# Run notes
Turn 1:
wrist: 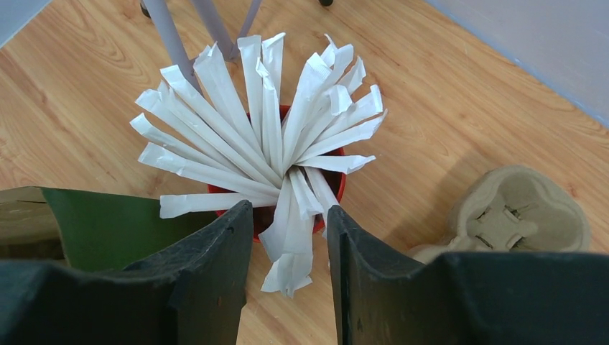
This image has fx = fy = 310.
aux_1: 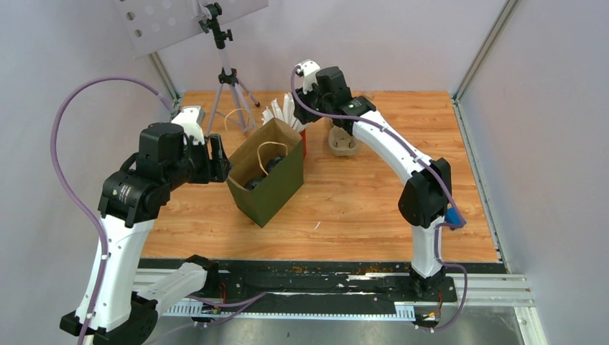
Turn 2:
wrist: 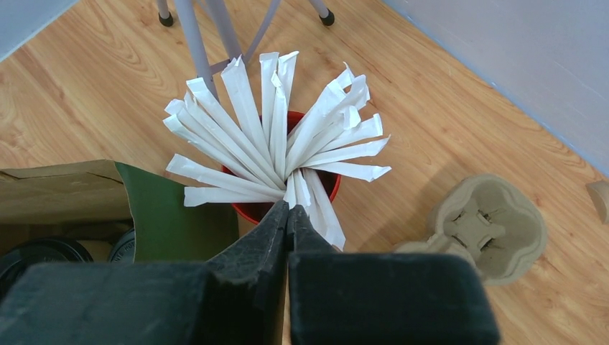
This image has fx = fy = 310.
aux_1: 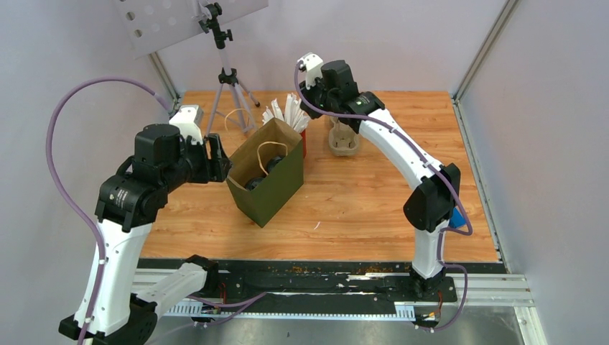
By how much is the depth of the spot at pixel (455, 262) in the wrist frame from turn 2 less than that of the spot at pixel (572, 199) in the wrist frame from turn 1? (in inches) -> 9.8
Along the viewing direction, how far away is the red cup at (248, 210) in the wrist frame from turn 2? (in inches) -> 11.3
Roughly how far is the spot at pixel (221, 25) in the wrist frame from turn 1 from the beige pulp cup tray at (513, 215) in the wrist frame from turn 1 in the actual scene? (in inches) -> 14.7
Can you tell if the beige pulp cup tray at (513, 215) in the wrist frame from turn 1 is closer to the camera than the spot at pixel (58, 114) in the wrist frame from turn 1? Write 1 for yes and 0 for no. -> 1
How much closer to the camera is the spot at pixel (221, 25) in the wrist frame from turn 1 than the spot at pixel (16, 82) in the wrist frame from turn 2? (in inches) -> 5.0
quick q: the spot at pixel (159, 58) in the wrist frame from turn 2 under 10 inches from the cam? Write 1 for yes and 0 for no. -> 0
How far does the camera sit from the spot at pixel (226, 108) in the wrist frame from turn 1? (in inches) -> 8.2
